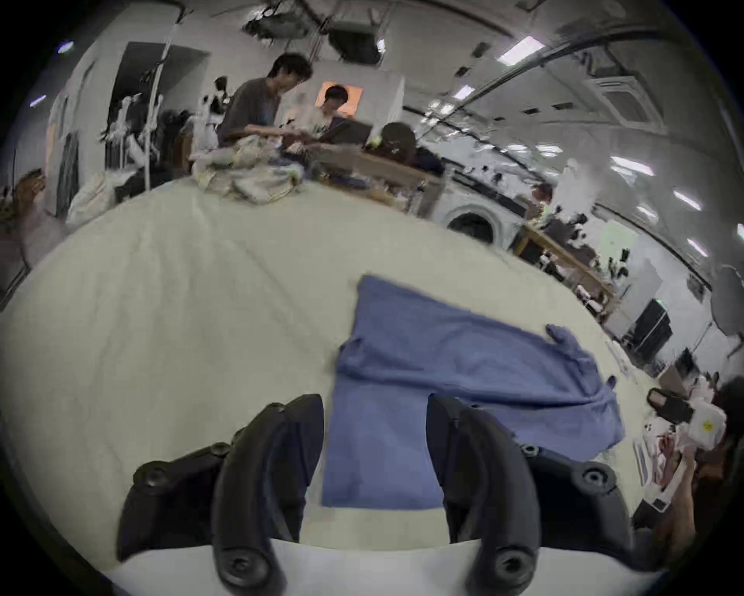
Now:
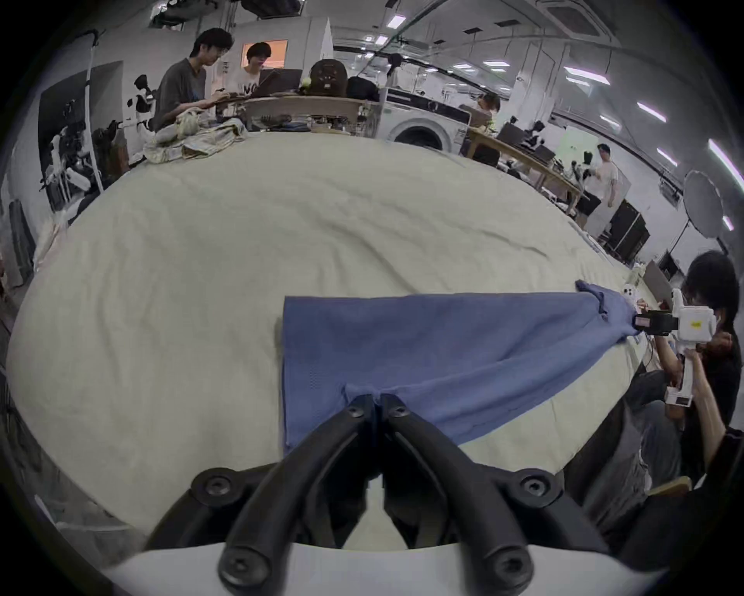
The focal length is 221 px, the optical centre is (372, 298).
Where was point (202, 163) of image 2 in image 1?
[247, 213]
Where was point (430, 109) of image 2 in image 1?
[490, 197]
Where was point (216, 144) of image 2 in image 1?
[268, 192]
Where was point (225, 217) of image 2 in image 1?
[257, 344]
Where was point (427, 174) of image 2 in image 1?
[489, 296]
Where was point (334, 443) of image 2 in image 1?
on the gripper
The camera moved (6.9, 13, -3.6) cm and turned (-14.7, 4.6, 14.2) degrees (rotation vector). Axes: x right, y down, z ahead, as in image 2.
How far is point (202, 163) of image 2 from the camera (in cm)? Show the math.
Same point in image 1: (247, 213)
Lens distortion: too large to triangulate
Depth by eye ≈ 36.5 cm
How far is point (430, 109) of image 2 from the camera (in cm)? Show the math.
Same point in image 1: (490, 197)
Lens distortion: too large to triangulate
Depth by eye ≈ 98.9 cm
